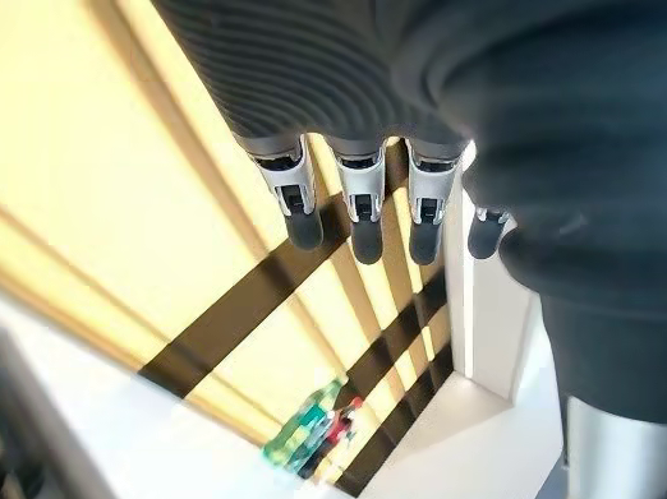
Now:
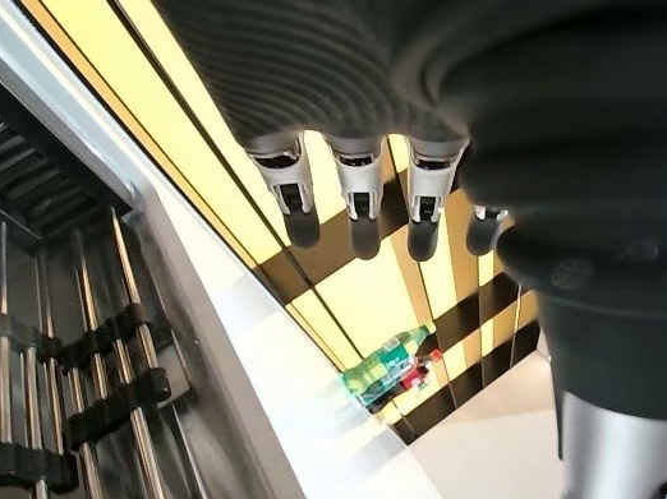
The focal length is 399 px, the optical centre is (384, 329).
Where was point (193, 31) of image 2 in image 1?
on the gripper
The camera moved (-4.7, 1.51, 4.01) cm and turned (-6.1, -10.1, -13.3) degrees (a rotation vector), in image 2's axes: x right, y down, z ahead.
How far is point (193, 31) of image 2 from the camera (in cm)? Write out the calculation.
In image 1: it moves with the camera, so can't triangulate
Depth by eye ≈ 7.0 cm
